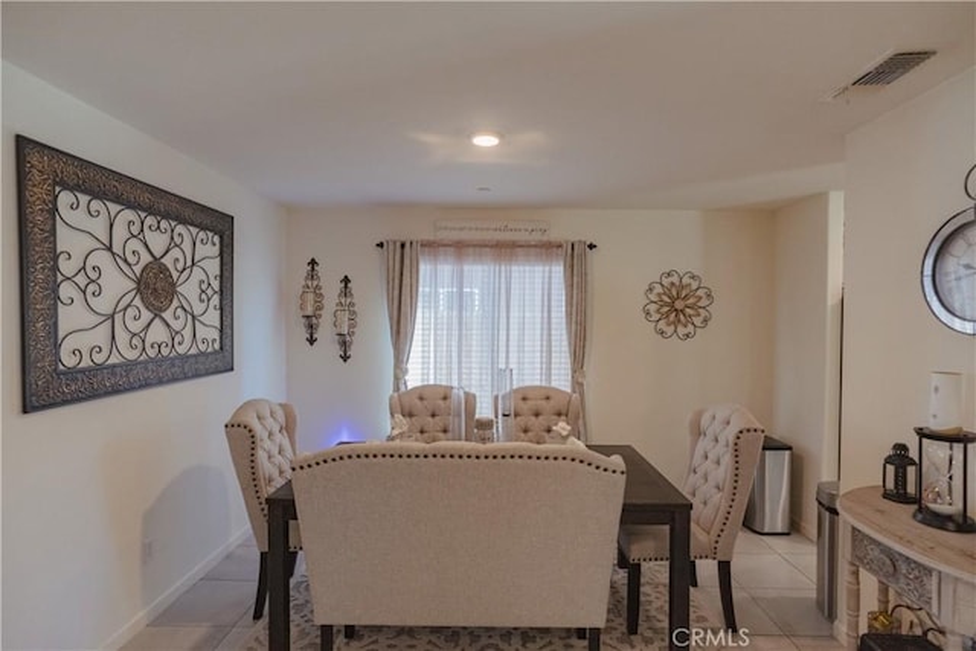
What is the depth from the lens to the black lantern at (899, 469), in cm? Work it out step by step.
Edges: (899, 442), (899, 503)
Real span across the view ≈ 23.3 cm
Span in pixels = 503 - 442 = 61 px
Focal length ≈ 520 px
Distance = focal length · real span / span in pixels = 520 · 23.3 / 61 = 198.6 cm
